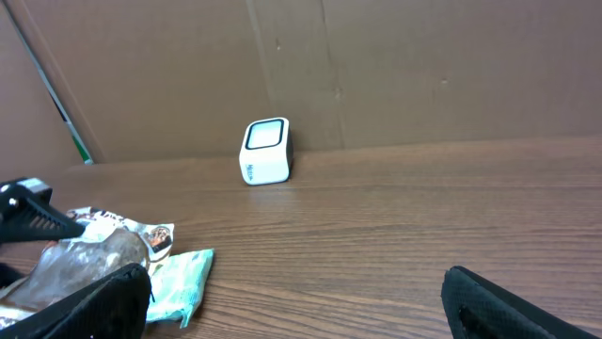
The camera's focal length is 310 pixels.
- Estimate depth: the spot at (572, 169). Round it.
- 41 cm or so.
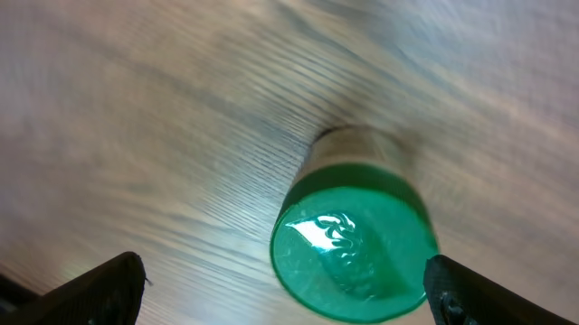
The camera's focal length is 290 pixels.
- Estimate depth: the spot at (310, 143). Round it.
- 19 cm or so.
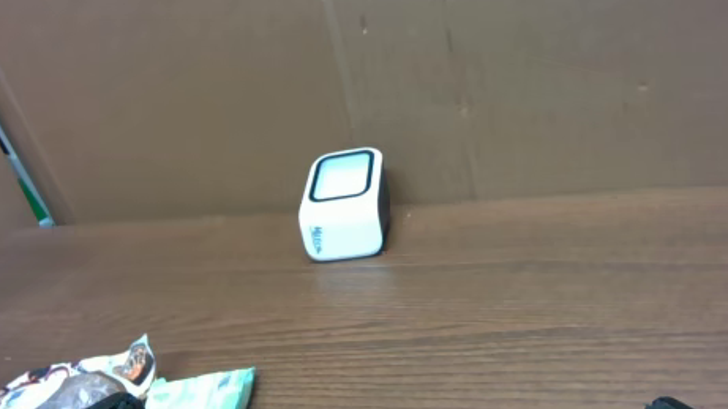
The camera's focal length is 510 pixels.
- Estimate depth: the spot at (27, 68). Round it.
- 85 cm or so.
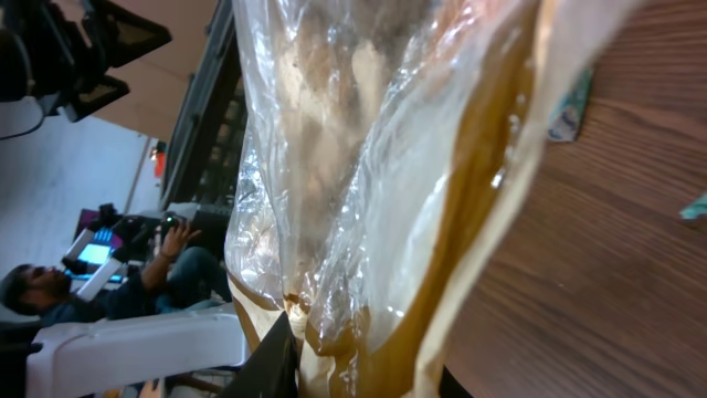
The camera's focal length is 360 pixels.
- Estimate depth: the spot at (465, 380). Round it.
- 36 cm or so.
